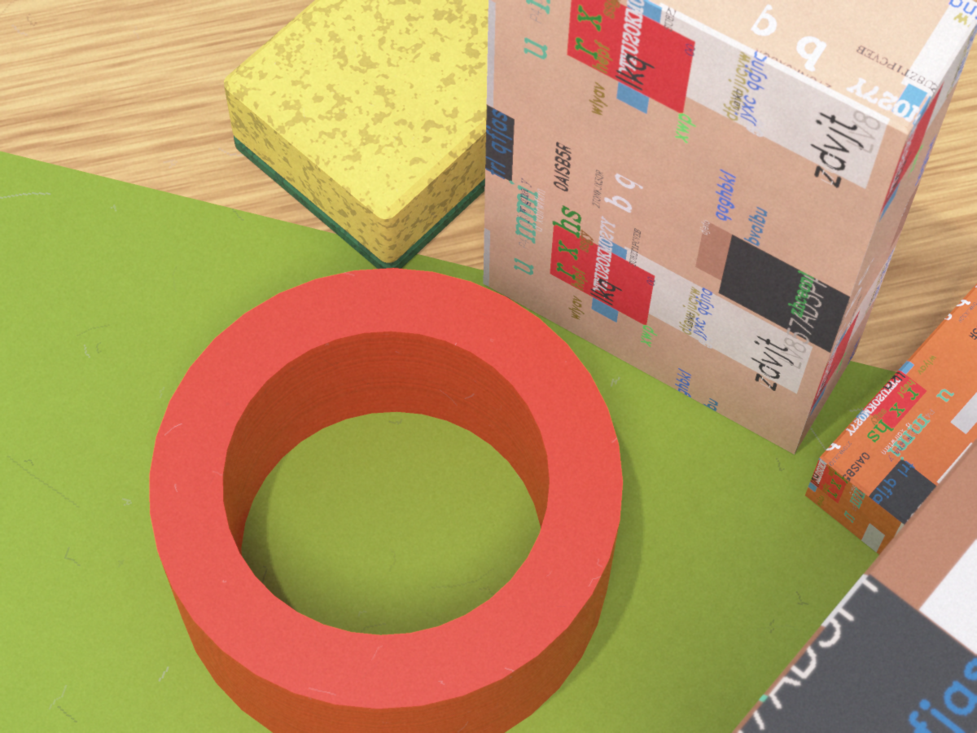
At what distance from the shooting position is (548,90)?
19.04 inches

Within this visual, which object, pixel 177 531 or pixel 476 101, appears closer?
pixel 177 531

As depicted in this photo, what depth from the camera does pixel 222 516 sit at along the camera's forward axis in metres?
0.507

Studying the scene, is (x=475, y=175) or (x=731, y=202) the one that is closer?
(x=731, y=202)

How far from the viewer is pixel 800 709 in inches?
13.93

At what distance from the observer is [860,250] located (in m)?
0.466

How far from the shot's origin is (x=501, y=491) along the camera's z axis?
0.562m

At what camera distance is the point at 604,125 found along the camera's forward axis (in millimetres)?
483

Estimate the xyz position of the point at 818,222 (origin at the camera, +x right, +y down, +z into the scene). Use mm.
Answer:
(70, -30, 466)

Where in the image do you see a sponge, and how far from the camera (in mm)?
(371, 117), 569 mm

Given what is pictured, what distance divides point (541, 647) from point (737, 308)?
93 millimetres

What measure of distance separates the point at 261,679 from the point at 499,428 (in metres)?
0.097

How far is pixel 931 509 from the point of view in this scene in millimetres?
369

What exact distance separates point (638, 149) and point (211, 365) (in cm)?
11.7

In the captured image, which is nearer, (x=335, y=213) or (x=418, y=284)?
(x=418, y=284)

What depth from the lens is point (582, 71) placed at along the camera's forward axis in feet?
1.539

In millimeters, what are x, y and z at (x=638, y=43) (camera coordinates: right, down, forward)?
(31, -66, 448)

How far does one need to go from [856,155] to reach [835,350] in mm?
92
